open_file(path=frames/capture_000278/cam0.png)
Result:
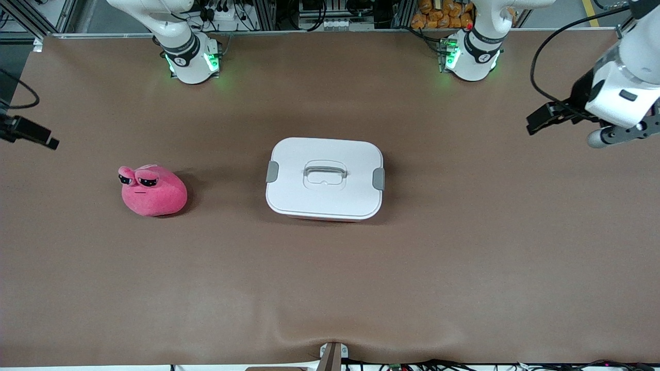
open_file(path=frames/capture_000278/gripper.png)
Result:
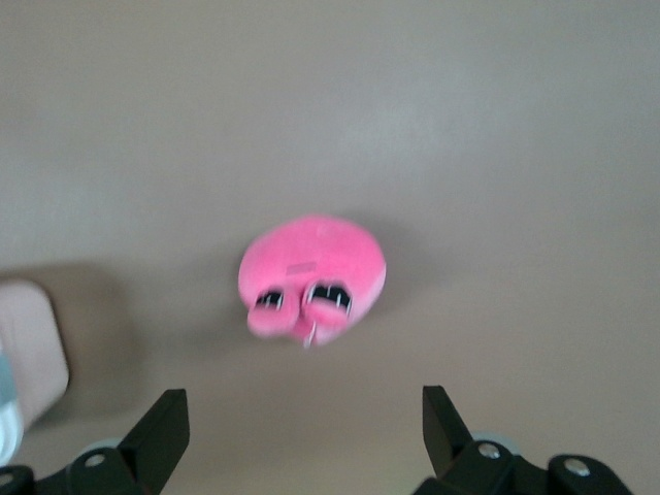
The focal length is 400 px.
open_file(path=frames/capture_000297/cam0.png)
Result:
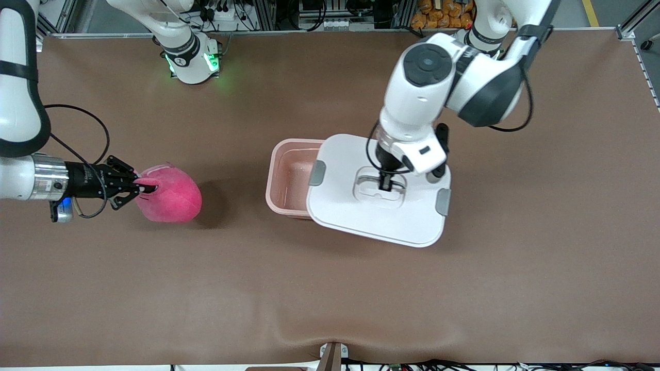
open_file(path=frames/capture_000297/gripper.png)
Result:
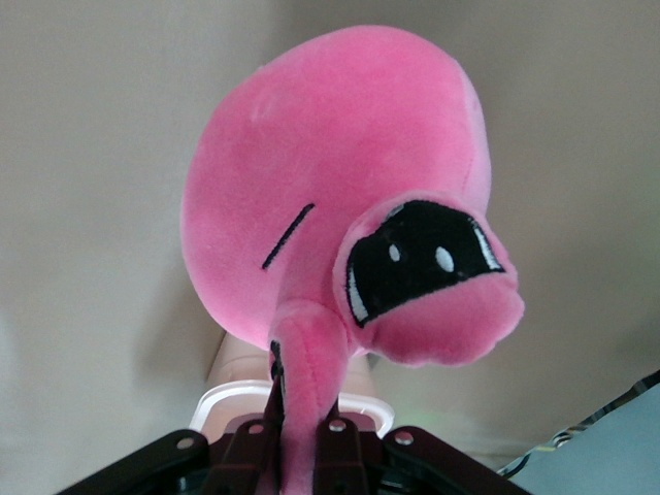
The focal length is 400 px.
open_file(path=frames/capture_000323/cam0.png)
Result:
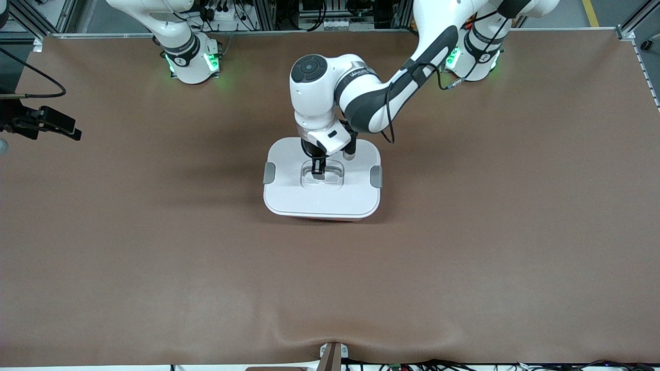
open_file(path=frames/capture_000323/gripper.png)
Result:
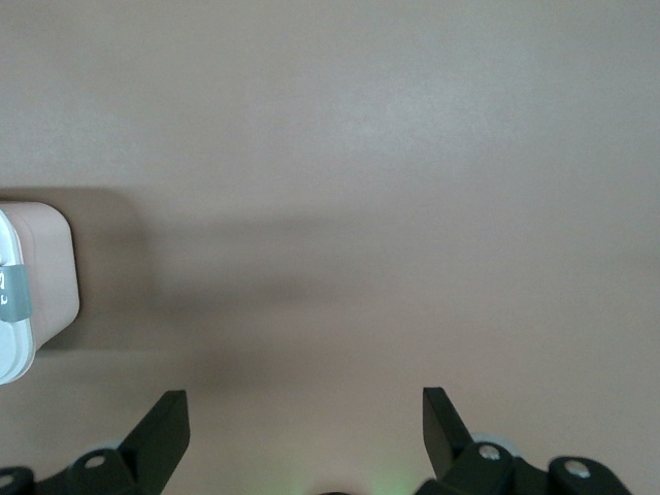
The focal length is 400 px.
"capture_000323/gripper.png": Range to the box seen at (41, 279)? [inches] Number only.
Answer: 20.3
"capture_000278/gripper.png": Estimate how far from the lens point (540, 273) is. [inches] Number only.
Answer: 23.2
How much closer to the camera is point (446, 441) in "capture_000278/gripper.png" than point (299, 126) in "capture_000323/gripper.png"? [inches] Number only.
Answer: 17.3
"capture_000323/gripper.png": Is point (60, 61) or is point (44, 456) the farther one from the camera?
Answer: point (44, 456)
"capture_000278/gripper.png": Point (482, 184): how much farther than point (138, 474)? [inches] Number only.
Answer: 17.8
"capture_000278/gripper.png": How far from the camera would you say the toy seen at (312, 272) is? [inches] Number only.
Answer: 17.9
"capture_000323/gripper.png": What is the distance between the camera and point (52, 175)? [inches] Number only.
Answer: 23.0
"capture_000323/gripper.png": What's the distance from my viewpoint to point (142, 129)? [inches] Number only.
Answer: 22.3
